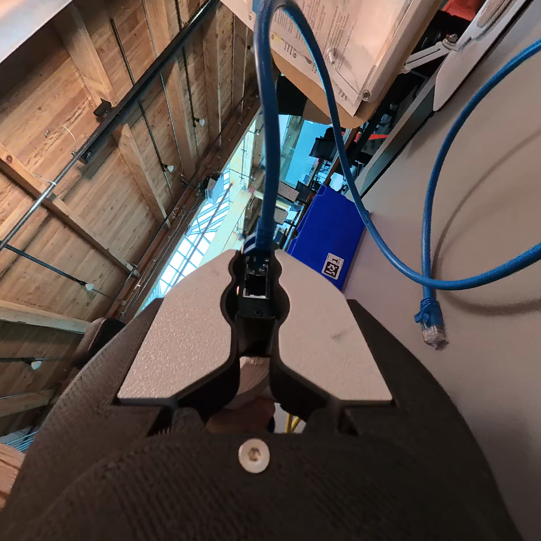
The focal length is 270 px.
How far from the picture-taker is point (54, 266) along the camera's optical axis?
11.181 ft

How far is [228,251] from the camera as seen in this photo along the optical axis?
0.399 ft

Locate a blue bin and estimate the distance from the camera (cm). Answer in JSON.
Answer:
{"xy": [325, 241], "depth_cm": 47.0}

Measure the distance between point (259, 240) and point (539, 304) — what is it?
0.141m

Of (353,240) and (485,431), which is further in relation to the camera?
(353,240)

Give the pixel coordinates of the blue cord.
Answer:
(267, 124)

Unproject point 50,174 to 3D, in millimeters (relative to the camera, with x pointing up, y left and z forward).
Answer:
(1061, 2431, 2785)

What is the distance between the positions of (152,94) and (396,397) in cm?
486.9

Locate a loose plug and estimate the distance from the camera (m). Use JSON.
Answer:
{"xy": [430, 325], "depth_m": 0.196}

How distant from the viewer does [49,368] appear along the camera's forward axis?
4.132 m

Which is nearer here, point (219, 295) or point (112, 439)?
point (112, 439)

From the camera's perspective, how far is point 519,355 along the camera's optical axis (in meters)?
0.137

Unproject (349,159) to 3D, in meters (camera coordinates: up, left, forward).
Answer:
(0.895, -0.624, 2.186)

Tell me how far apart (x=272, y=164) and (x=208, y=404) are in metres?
0.092

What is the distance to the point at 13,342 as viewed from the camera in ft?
10.668

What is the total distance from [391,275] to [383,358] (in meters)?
0.254

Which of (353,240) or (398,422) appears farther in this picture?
(353,240)

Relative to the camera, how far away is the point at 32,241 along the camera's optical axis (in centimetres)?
291.9

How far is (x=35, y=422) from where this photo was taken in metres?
4.195

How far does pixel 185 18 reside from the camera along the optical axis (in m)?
3.754
